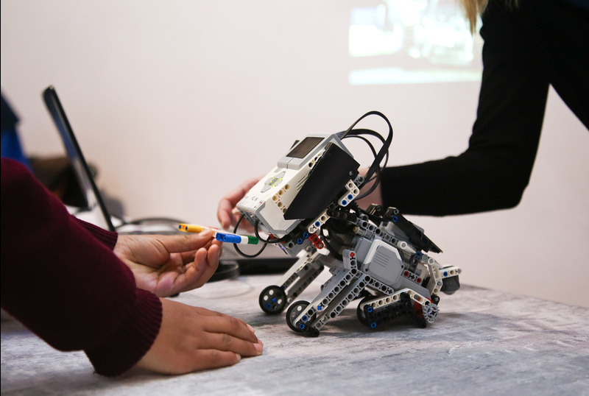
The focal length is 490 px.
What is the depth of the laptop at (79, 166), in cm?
126.2
